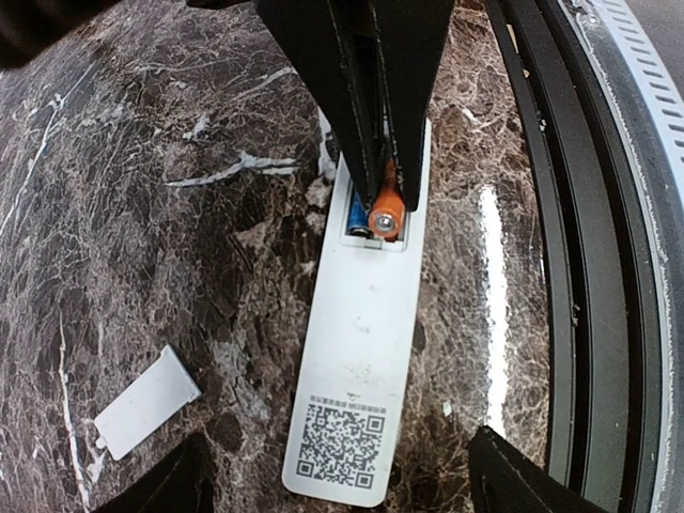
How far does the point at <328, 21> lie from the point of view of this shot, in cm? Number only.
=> 7.6
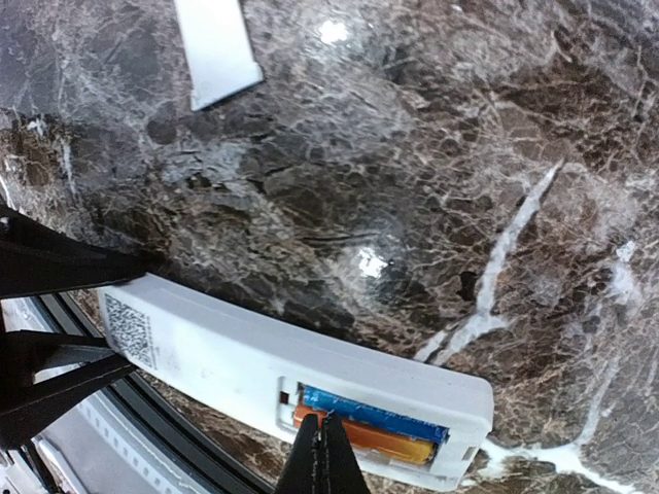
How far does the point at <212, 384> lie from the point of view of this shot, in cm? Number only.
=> 10.8
